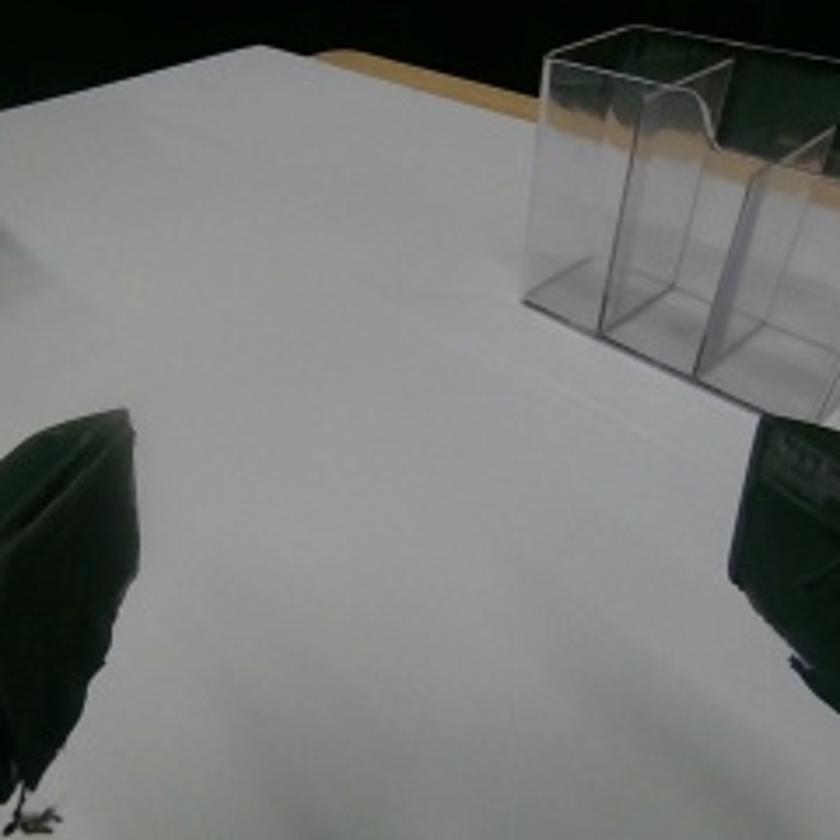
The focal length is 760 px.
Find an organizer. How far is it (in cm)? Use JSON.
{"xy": [750, 169], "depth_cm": 23.6}
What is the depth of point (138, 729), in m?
0.188
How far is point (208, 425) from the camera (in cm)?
27.7
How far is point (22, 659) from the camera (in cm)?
6.6
